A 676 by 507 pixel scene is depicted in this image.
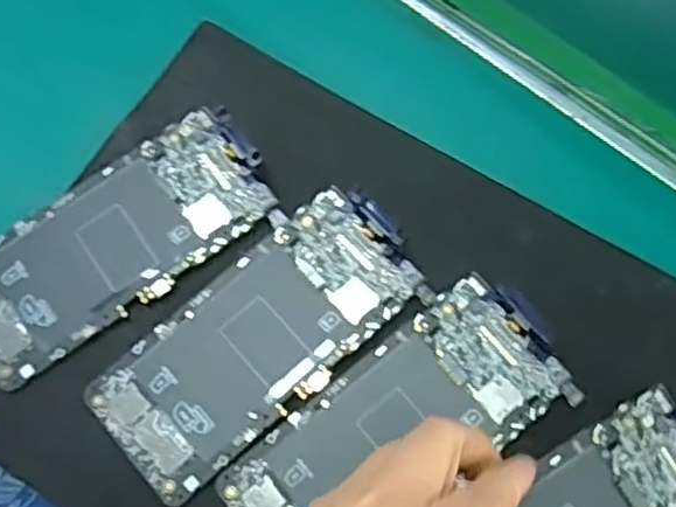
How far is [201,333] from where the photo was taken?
0.382m

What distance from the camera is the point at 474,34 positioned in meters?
0.439

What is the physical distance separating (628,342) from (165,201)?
240 millimetres

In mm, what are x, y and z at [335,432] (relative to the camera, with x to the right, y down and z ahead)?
(-1, 83, 359)

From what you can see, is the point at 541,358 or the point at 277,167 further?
the point at 277,167

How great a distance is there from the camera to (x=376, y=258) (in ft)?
1.258

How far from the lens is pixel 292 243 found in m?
0.392

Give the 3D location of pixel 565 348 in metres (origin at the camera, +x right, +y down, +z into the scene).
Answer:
(0.109, 0.045, 0.367)

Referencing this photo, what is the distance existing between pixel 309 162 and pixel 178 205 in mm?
70

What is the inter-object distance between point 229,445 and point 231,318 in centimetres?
6.1

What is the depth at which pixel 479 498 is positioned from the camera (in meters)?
0.281

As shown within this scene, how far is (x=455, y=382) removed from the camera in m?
0.360

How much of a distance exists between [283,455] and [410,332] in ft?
0.269

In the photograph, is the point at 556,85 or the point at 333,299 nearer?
the point at 333,299

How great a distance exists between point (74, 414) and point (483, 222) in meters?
0.218

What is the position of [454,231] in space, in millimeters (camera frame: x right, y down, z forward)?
(58, -11, 388)

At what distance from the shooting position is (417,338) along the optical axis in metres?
0.370

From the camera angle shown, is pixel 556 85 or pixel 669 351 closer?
pixel 669 351

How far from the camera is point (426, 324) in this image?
0.372 m

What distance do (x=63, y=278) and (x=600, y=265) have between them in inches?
10.50

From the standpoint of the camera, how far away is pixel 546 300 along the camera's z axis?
0.376m
